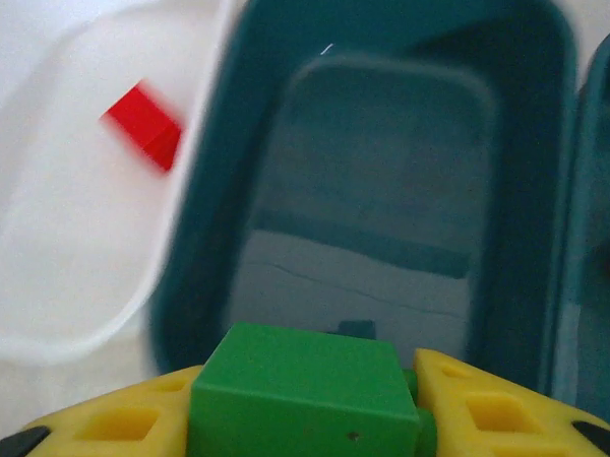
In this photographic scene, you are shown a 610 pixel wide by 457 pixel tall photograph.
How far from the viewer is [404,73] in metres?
0.255

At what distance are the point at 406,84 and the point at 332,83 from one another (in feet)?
0.152

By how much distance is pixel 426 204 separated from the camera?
0.235 m

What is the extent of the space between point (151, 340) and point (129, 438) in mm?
107

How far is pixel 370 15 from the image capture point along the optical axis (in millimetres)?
231

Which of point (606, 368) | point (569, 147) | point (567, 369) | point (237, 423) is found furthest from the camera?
point (606, 368)

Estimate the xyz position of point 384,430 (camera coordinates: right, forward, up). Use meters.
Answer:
(0.012, 0.062, -0.032)

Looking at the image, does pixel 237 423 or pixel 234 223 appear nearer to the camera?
pixel 237 423

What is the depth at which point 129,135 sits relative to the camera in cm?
23.2

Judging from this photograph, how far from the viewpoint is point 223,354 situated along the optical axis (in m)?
0.075

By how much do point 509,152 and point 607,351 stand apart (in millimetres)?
115

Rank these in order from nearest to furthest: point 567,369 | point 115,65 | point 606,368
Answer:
point 567,369
point 606,368
point 115,65

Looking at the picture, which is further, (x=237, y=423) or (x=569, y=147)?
(x=569, y=147)

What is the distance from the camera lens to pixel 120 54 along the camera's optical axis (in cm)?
28.5

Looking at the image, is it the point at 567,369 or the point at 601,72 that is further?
the point at 601,72

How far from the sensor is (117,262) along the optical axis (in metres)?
0.245

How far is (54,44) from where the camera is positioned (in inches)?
11.12

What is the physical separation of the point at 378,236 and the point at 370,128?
0.070m

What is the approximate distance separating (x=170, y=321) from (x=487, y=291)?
16.0 centimetres

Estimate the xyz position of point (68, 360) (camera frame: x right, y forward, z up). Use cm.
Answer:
(-14.1, 23.4, -7.9)

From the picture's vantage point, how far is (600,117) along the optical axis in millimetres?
228

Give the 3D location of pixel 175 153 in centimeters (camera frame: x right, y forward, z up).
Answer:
(-8.0, 24.5, 4.6)

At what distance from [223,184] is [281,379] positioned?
0.526 ft
